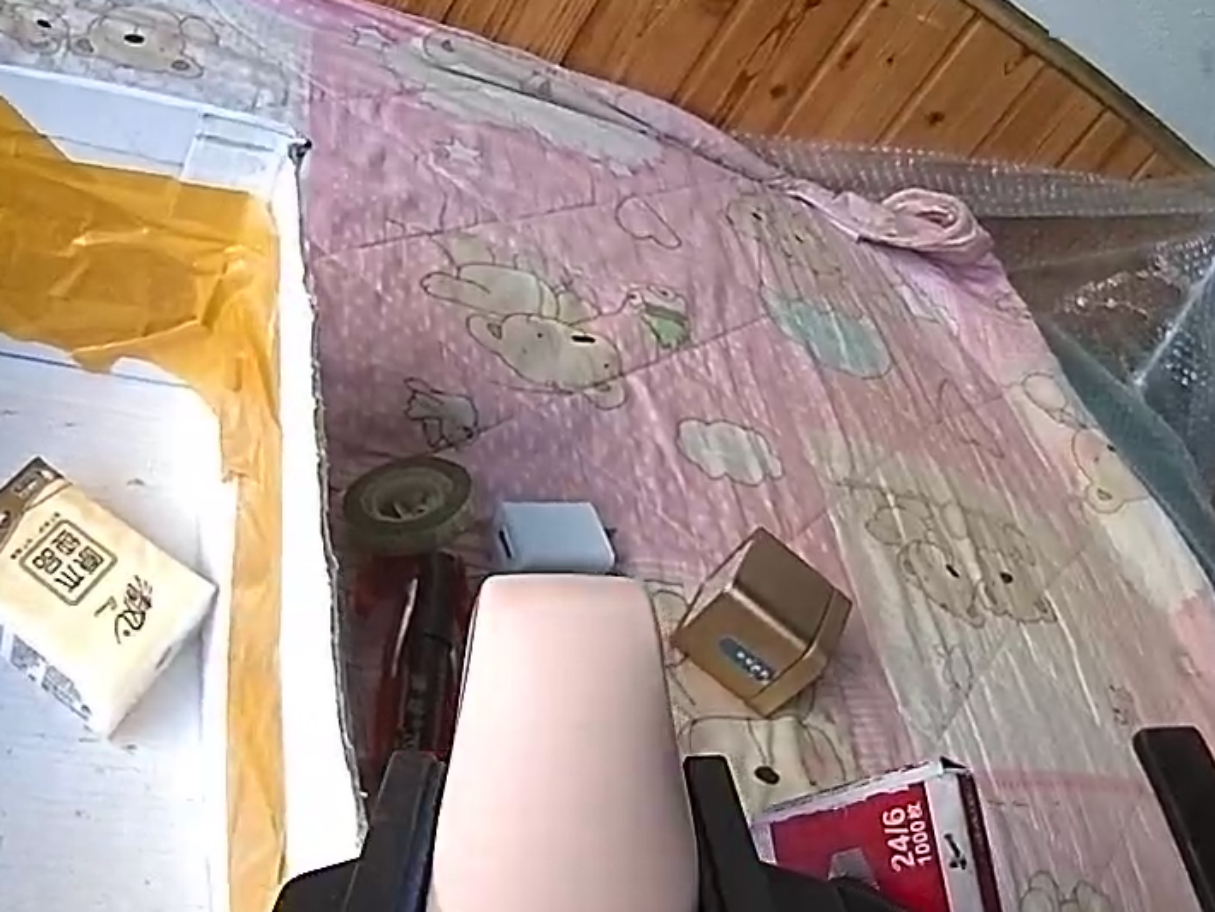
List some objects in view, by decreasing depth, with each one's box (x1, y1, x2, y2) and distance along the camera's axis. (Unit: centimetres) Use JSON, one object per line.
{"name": "small white box", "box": [495, 501, 616, 575], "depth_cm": 40.3}
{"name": "small brown box", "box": [671, 529, 852, 717], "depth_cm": 39.9}

